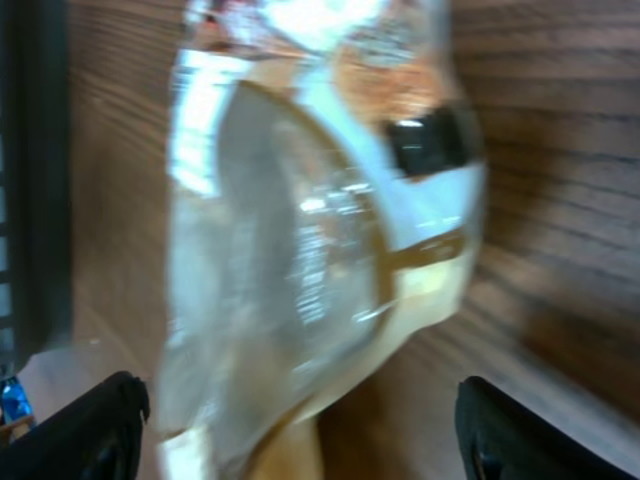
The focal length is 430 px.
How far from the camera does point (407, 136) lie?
84 millimetres

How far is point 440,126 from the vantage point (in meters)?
0.09

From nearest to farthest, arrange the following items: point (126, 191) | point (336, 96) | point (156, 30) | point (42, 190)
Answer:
point (336, 96) < point (156, 30) < point (126, 191) < point (42, 190)

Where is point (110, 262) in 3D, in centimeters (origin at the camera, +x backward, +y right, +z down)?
(-29.0, -14.3, 1.5)

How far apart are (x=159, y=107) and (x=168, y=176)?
37mm

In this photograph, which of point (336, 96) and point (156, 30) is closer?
point (336, 96)

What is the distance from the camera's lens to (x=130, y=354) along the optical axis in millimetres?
281

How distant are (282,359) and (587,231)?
74mm

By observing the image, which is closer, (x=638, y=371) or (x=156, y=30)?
(x=638, y=371)

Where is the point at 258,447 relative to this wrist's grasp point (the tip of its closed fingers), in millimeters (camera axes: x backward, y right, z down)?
(-7, -12, 15)

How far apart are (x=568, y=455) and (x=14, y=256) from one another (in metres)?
0.37

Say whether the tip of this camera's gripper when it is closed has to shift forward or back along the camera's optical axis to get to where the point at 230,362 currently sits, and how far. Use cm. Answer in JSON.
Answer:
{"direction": "forward", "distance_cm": 1.9}

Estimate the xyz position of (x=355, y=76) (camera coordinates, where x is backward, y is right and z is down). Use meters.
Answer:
(-0.089, 0.007, -0.034)

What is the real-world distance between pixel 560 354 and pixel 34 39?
0.36m

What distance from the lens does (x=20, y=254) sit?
12.62 inches

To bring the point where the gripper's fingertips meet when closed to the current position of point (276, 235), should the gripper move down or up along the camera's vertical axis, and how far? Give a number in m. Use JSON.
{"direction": "up", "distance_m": 0.036}

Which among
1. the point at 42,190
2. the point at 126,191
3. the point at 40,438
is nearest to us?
the point at 40,438

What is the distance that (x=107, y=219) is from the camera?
0.29 metres

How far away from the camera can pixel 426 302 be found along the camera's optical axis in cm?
9.0

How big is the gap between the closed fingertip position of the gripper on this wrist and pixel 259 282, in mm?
30

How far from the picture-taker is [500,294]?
111mm

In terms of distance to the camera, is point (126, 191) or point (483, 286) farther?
point (126, 191)

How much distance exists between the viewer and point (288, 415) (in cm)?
9.7

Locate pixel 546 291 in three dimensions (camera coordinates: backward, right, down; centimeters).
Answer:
(-10.3, 5.3, 1.2)

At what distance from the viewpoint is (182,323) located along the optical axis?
0.14 meters

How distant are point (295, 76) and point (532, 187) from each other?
6.1 cm

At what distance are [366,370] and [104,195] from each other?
0.25 m
